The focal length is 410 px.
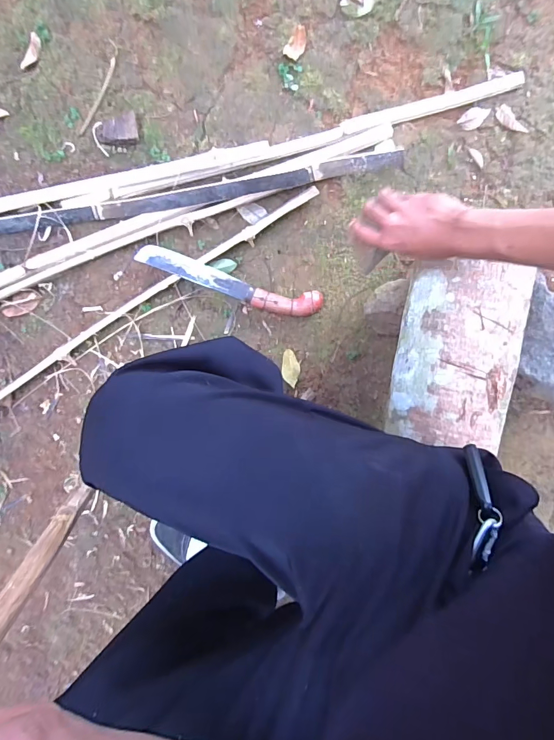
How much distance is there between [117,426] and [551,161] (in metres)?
0.881

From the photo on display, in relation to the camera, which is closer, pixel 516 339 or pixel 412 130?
pixel 516 339

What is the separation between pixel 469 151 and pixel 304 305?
1.425 feet

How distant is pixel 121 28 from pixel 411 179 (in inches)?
24.42

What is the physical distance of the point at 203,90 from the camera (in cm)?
76.6

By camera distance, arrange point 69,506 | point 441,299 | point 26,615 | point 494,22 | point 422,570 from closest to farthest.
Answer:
point 422,570 < point 69,506 < point 441,299 < point 494,22 < point 26,615

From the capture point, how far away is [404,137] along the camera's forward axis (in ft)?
2.479

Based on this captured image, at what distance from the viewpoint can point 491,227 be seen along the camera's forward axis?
391 millimetres

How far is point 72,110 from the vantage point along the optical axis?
760 millimetres

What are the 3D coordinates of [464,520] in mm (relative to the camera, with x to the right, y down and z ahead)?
(165, 132, 360)

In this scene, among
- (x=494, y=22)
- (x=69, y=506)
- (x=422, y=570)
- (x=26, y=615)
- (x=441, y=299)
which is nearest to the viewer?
(x=422, y=570)

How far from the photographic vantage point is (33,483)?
0.833 metres

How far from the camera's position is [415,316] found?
1.846ft

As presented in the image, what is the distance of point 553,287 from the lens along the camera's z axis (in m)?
0.602

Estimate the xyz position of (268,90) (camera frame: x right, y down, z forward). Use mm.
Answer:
(-15, -541, 767)

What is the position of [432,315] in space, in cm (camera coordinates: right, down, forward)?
(21.1, -7.4, 54.3)

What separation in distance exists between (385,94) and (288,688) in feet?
3.017

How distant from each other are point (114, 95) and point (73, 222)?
10.05 inches

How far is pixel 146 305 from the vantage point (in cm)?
78.8

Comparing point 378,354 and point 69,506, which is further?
point 378,354

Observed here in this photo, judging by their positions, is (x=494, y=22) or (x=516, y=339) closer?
(x=516, y=339)

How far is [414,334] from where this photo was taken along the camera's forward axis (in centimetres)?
56.0

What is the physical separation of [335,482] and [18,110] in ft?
2.961
